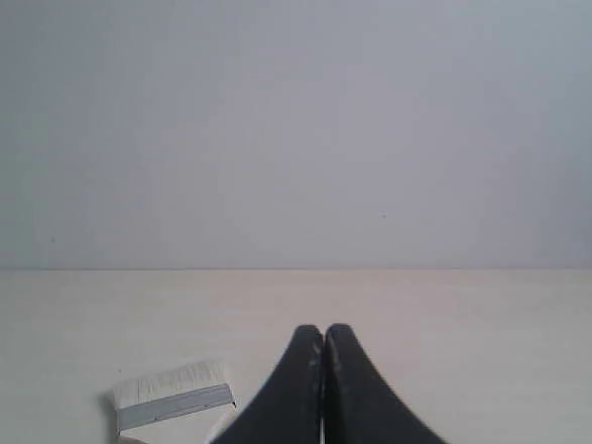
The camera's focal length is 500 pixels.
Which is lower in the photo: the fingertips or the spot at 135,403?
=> the spot at 135,403
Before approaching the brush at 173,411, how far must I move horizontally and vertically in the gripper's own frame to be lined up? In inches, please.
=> left by 4.9 in, then down by 9.1 in
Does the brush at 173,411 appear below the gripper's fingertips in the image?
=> yes
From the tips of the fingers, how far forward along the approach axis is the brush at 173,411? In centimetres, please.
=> 24.9 cm
